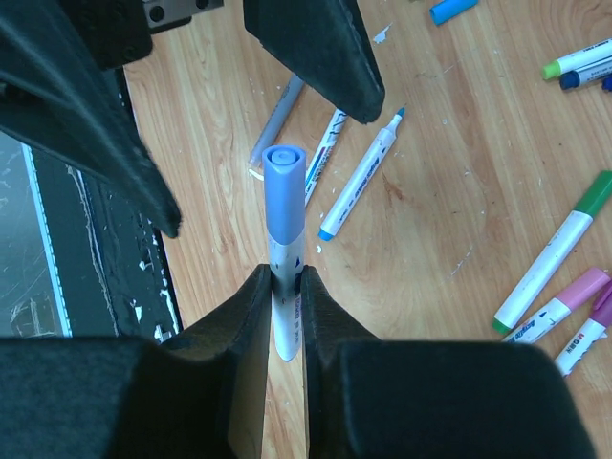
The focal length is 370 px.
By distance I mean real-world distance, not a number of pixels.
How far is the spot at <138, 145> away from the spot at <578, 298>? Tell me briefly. Just about 264 millimeters.
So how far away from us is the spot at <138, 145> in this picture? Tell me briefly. Close to 85 millimeters.
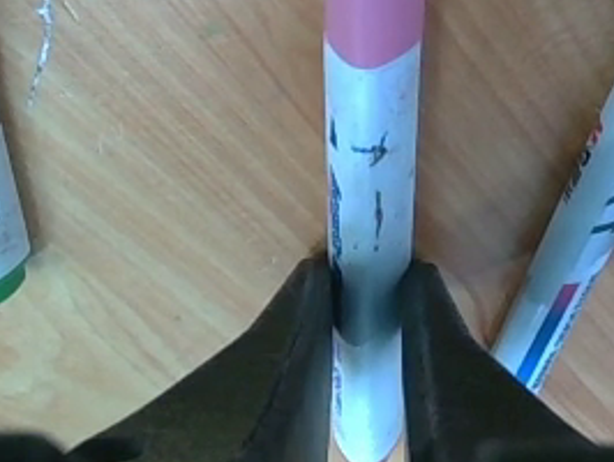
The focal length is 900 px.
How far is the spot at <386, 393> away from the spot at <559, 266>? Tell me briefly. Just about 39 millimeters.
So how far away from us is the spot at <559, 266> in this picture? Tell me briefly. Close to 135 millimeters.
